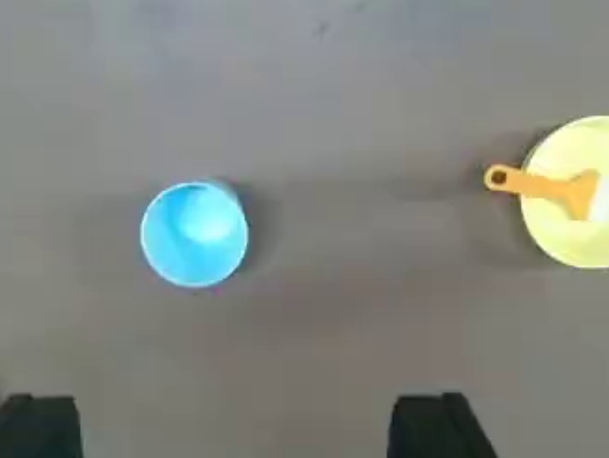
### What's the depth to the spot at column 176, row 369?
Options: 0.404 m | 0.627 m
0.627 m

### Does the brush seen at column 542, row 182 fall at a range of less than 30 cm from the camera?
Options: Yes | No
No

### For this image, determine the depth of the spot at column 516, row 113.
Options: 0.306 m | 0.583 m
0.583 m

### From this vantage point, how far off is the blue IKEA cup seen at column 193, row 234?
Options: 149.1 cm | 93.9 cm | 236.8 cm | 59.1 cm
59.1 cm

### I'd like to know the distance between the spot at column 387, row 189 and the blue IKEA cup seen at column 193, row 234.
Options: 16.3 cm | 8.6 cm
16.3 cm

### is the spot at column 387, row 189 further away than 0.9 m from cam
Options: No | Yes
No

